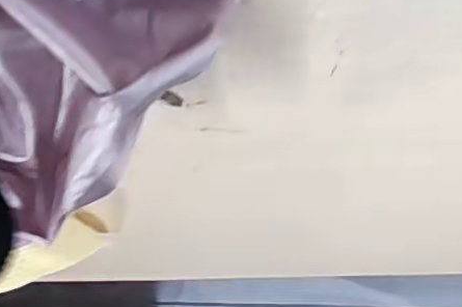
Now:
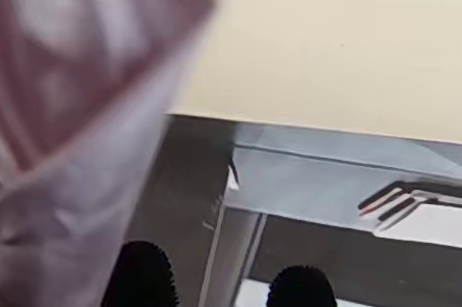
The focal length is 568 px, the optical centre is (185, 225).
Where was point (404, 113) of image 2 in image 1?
[317, 257]
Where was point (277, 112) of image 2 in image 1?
[194, 268]
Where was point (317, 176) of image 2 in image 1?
out of view
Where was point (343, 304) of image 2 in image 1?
out of view
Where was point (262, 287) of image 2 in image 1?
out of view
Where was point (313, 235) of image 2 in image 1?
out of view
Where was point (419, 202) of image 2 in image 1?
out of view
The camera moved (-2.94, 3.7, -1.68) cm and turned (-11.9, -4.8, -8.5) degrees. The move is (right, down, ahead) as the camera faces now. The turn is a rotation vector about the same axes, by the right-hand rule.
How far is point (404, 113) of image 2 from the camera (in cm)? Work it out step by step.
Same point in image 1: (317, 257)
Lens distortion: small
With the camera's turn undone = (317, 257) rotated by (11.9, 4.8, 8.5) degrees = (372, 162)
Disparity in y = 162 - 113 = 49 px
Pixels from centre = 162 - 225 = -63 px
Depth = (focal length * move down - pixels from centre * move ahead) / disparity = (568 * 3.7 - (-63) * (-1.68)) / 49 = (2101.6 - 105.84) / 49 = 1995.76 / 49 = 40.7 cm
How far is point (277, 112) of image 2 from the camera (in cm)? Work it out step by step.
Same point in image 1: (194, 268)
Lens distortion: small
With the camera's turn undone = (194, 268) rotated by (11.9, 4.8, 8.5) degrees = (244, 154)
Disparity in y = 154 - 112 = 42 px
Pixels from centre = 154 - 225 = -71 px
Depth = (focal length * move down - pixels from centre * move ahead) / disparity = (568 * 3.7 - (-71) * (-1.68)) / 42 = (2101.6 - 119.28) / 42 = 1982.32 / 42 = 47.2 cm
